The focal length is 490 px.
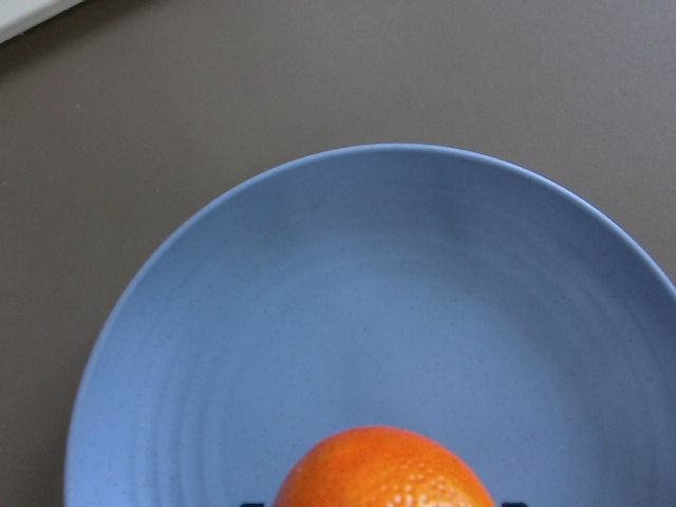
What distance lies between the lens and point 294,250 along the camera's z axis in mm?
190

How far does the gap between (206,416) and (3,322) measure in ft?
0.33

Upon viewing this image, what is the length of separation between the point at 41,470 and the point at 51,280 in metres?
0.08

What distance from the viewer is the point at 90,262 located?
209 mm

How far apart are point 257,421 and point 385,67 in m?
0.16

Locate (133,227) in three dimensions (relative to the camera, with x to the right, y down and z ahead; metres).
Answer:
(-0.088, -0.010, 0.210)

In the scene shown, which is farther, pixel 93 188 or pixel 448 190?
pixel 93 188

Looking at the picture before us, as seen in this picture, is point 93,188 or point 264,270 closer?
point 264,270

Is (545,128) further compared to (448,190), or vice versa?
(545,128)

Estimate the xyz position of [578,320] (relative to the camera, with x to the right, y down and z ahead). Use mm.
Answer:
(90, 26, 184)

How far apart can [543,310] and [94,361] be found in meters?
0.17

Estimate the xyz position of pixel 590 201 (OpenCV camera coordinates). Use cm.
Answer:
(10.5, -2.1, 20.3)

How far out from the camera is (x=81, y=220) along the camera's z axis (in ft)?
0.69

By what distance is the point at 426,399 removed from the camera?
0.616 feet

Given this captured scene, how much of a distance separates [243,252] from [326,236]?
3.3 cm

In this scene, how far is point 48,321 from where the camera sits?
8.11 inches

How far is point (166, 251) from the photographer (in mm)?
172

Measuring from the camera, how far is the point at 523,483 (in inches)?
7.16

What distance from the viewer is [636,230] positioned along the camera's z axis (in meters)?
0.20

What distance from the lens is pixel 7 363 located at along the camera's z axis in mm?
204

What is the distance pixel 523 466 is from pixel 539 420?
18 mm
